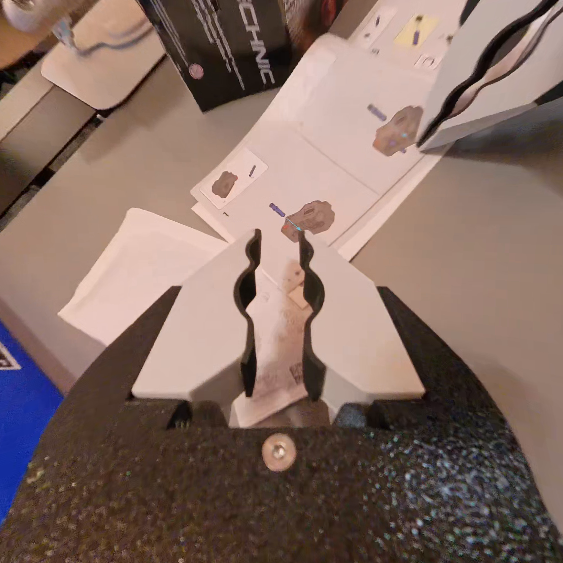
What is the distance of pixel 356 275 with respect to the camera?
10.1 centimetres

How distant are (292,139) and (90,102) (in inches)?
9.44

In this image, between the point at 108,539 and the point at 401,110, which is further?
the point at 401,110

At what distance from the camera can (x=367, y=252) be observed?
18.6 cm

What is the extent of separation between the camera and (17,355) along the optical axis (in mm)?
220

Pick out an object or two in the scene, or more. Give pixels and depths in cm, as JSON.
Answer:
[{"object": "white paper sheet", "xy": [137, 271], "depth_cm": 21.0}, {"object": "black set box", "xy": [223, 25], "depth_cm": 18.4}, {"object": "white leaflet", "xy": [280, 371], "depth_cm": 18.2}, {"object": "open instruction booklet", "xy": [337, 146], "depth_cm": 20.8}]

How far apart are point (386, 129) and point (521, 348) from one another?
16.7 centimetres

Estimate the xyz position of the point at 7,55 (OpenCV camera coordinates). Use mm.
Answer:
(-197, -164, 187)

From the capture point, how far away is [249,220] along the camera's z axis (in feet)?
0.69

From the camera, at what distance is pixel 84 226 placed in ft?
0.82

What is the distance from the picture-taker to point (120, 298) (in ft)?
0.66

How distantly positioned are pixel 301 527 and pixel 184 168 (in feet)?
0.84

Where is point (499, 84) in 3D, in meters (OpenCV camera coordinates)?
(0.113, -0.104, 0.137)

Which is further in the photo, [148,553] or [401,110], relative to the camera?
[401,110]

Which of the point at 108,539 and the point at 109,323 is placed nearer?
the point at 108,539

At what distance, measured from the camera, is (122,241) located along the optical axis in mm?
223

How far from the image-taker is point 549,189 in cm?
16.7

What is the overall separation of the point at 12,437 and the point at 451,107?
31.8cm
